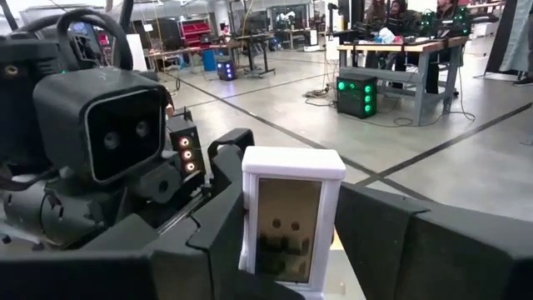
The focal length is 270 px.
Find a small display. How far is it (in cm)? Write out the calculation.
Position in the image: (289, 197)
Endpoints: (257, 228), (314, 232)
Size in the image = sqrt((314 - 257)^2 + (232 - 228)^2) = 57 px
Physical size ≈ 2.1 cm
Depth = focal length * physical size / size in the image = 270 * 2.1 / 57 = 9.9 cm
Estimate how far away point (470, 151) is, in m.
2.306
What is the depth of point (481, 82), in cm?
388.7
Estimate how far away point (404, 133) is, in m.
2.778
